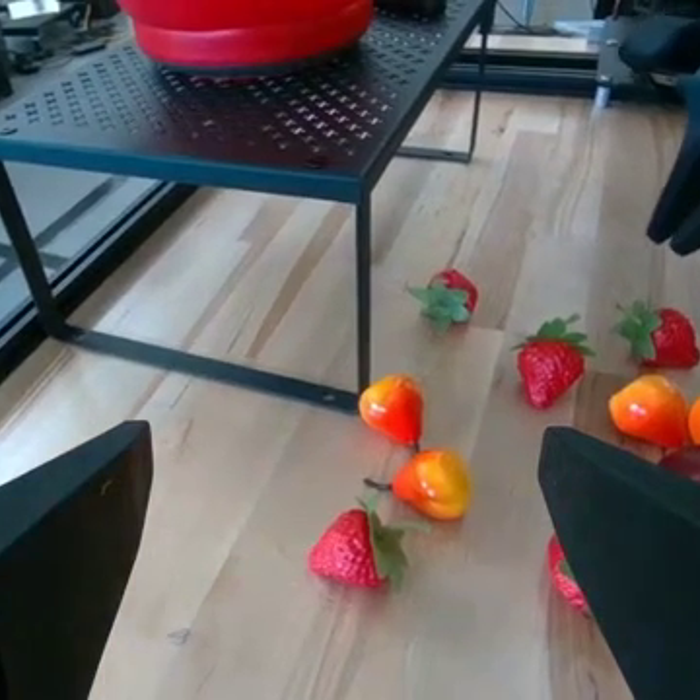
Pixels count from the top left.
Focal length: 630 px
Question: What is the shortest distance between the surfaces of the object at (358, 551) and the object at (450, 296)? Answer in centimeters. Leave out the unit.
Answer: 14.1

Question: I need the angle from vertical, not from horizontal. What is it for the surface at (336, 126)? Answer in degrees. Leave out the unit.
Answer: 89

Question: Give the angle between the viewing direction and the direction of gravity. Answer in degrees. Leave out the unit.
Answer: 48

